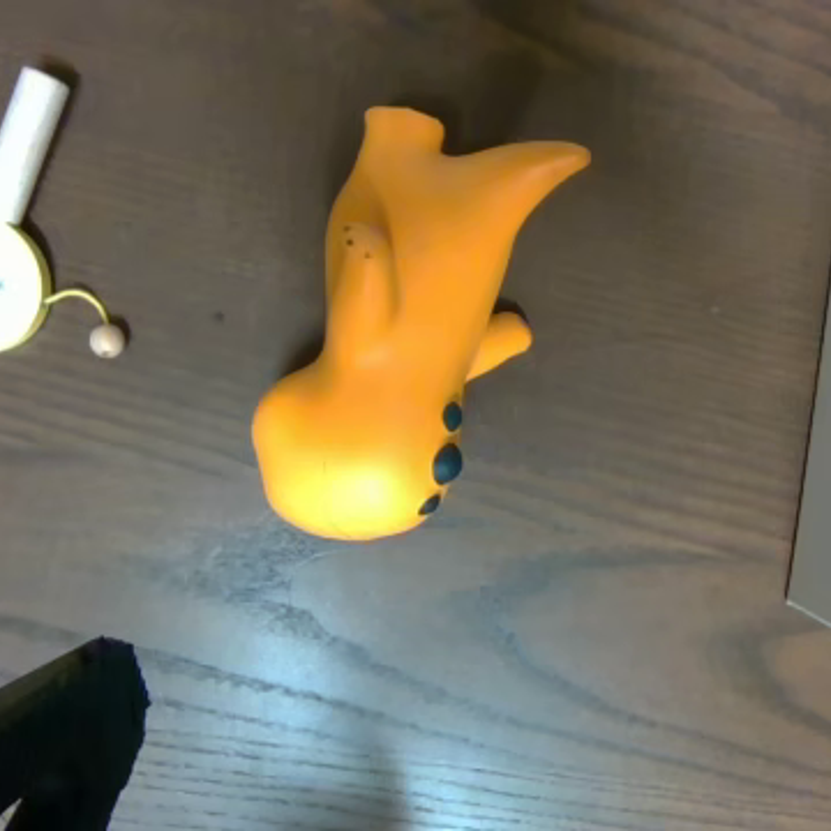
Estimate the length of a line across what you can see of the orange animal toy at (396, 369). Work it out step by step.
Physical size ≈ 12.9 cm
Endpoints: (334, 536), (477, 153)
Size in the image = sqrt((477 - 334)^2 + (536 - 153)^2) = 409 px
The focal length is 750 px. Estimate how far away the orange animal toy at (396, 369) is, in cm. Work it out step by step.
Depth = focal length * physical size / size in the image = 750 * 12.9 / 409 = 23.7 cm
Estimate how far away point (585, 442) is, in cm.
30.0
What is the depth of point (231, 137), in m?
0.277
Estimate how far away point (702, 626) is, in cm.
31.1
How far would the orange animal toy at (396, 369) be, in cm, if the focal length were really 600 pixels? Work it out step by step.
Depth = focal length * physical size / size in the image = 600 * 12.9 / 409 = 18.9 cm
